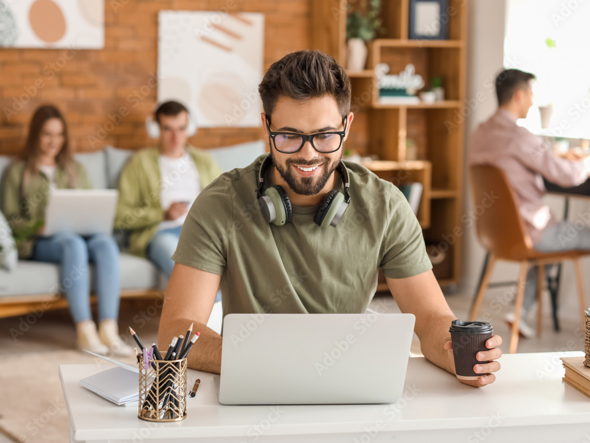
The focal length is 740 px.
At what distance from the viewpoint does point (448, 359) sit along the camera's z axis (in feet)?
4.75

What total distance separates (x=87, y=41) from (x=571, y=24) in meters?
2.84

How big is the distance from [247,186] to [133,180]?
2.46 metres

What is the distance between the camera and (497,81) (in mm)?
3851

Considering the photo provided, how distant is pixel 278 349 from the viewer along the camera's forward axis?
1.18 metres

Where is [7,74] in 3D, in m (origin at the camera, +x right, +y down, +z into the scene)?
(-1.59, -0.82, 4.10)

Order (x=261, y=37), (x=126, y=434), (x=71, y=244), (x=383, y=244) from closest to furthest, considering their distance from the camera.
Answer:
(x=126, y=434) → (x=383, y=244) → (x=71, y=244) → (x=261, y=37)

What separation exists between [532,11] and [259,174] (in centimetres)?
341

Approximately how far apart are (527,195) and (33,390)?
2.47m

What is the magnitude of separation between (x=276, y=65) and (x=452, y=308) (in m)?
3.11

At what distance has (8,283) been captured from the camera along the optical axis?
352 cm

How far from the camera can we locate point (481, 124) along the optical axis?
3.83 meters

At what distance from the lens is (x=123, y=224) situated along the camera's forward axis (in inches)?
157

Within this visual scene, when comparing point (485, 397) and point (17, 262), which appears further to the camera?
point (17, 262)

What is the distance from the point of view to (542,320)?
4.25 metres

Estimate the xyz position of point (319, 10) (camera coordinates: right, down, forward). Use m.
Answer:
(0.16, -1.33, 4.67)

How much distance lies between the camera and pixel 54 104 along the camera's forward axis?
13.9 feet

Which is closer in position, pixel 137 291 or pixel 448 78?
pixel 137 291

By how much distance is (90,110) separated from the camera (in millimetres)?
4298

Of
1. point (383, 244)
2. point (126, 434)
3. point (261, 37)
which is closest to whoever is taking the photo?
point (126, 434)

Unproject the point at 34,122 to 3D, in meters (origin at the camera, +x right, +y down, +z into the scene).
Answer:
(-1.36, -0.51, 3.85)

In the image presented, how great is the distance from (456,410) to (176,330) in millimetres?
610

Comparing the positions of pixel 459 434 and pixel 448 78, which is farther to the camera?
pixel 448 78
